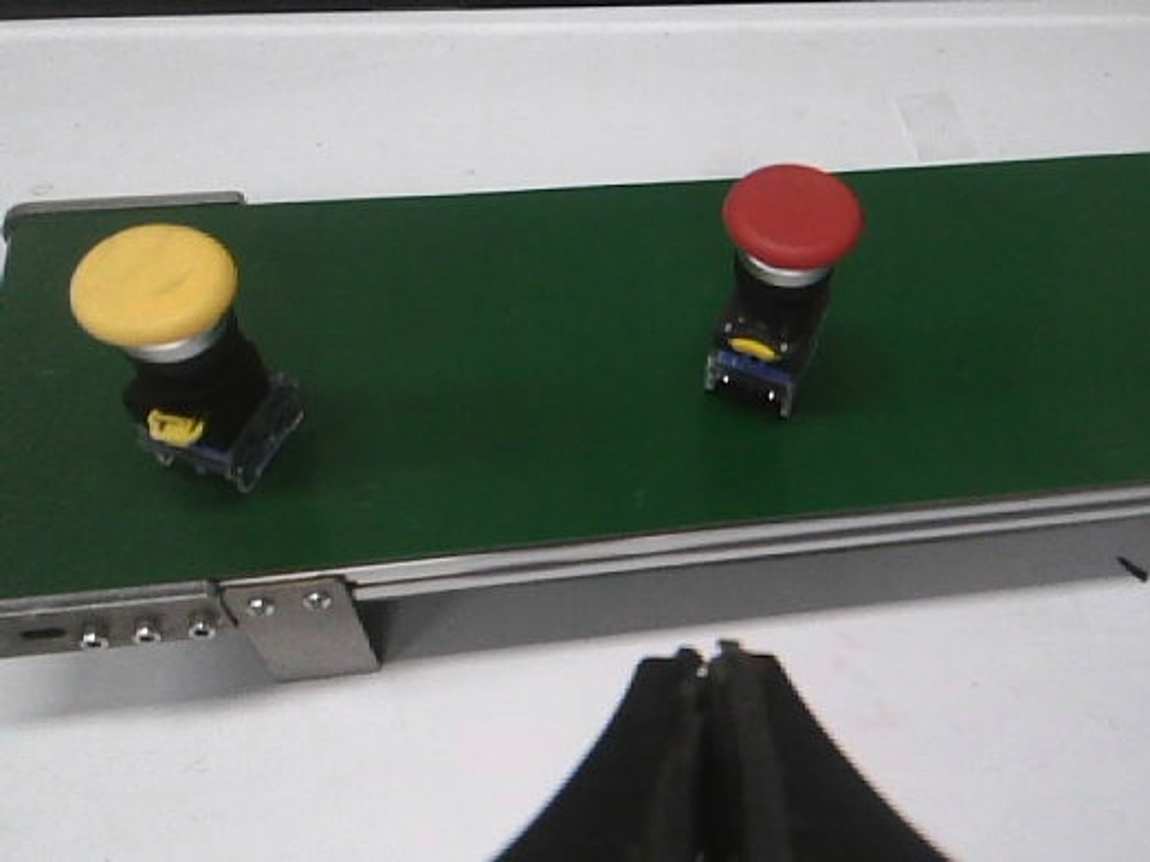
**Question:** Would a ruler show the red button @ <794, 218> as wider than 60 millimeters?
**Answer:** no

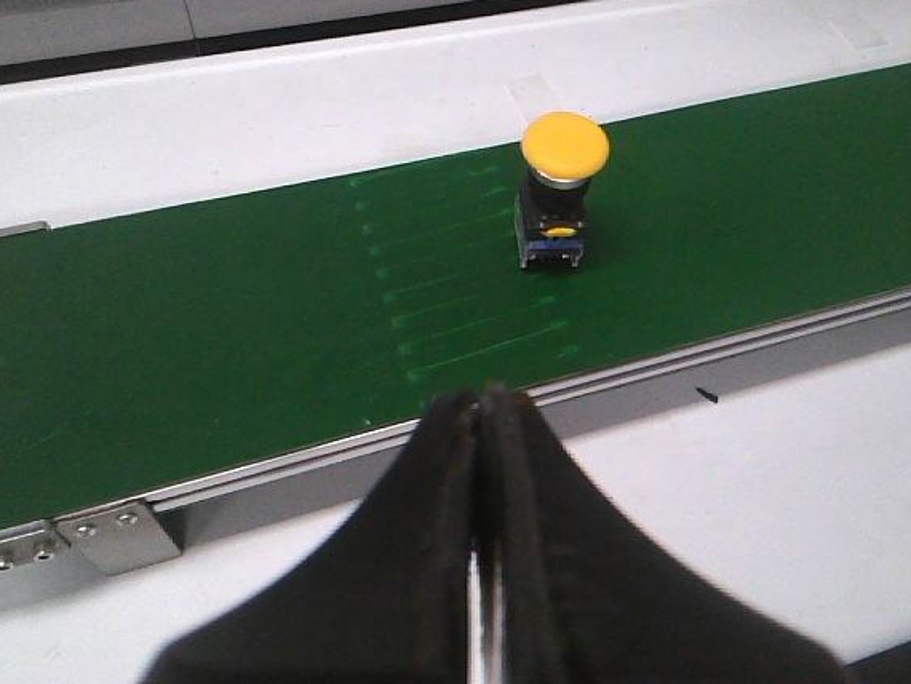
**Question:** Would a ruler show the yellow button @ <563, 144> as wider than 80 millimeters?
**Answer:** no

